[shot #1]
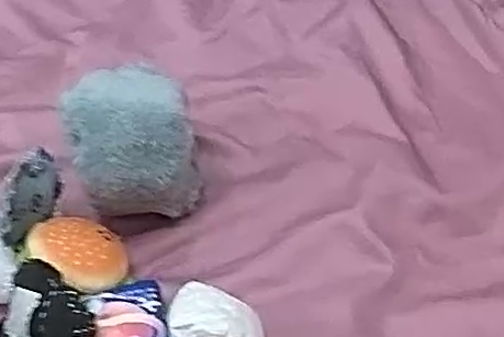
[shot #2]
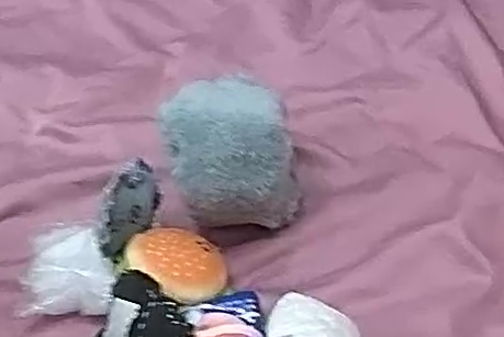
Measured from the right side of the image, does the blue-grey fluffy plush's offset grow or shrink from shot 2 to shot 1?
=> Grow
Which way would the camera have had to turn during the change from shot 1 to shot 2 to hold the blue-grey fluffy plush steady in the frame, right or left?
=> Right
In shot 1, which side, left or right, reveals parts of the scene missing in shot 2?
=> Right
